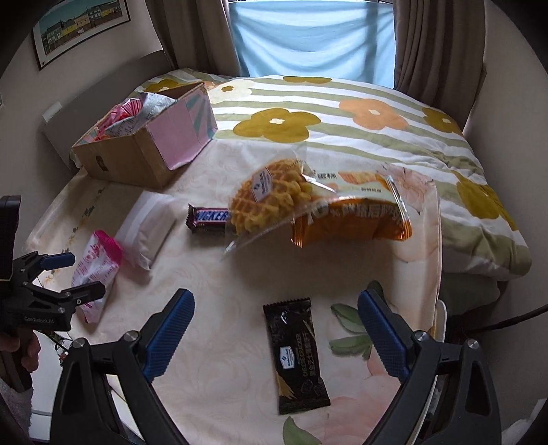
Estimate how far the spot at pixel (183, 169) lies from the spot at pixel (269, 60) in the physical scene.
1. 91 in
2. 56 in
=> 2
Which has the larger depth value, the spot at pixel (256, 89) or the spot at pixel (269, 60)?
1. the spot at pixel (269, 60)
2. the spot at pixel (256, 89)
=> 1
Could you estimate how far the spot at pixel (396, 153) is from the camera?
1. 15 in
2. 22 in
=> 2
